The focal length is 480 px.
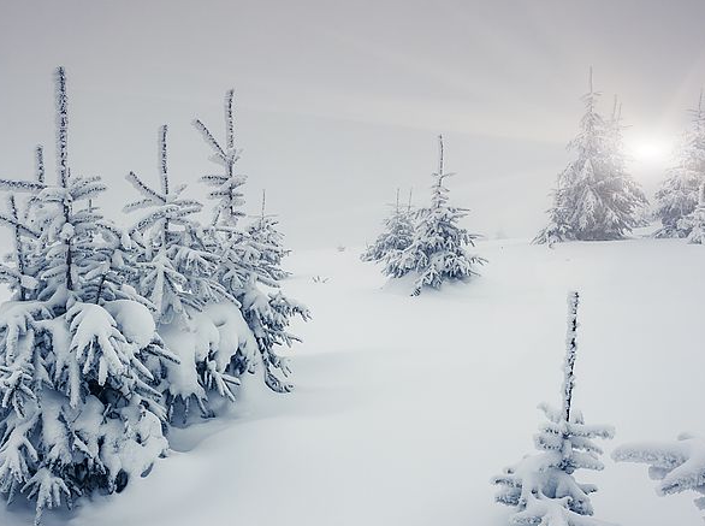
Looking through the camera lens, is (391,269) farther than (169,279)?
Yes

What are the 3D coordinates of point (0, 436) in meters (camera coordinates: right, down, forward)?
(-5.65, 2.78, 7.34)

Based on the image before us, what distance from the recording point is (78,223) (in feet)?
22.8

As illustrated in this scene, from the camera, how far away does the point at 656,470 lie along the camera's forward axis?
4.53 metres

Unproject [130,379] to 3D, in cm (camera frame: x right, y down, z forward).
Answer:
(-334, 176, 701)

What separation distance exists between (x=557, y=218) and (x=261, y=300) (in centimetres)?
2620

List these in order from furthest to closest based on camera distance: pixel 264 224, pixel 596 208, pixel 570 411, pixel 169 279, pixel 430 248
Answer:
pixel 596 208 → pixel 430 248 → pixel 264 224 → pixel 169 279 → pixel 570 411

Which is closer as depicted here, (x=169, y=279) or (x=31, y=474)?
(x=31, y=474)

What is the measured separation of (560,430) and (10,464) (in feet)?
22.7

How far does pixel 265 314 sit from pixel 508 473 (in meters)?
6.60

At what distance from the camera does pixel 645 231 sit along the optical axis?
122 feet

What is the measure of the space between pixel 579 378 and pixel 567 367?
7.51 metres

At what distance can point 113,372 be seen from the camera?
6.27 m

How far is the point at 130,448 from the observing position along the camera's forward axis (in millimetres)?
7116

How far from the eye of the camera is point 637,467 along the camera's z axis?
8234 mm

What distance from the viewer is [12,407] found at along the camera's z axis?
21.3 feet

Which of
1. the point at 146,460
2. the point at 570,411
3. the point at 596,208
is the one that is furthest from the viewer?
the point at 596,208

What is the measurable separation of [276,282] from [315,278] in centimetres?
2051

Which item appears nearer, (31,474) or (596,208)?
(31,474)

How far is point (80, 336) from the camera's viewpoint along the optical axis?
6.26m

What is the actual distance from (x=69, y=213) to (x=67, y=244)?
17.9 inches

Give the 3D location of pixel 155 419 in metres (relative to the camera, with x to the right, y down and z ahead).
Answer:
(-3.18, 2.52, 7.52)

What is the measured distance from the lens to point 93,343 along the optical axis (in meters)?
6.39
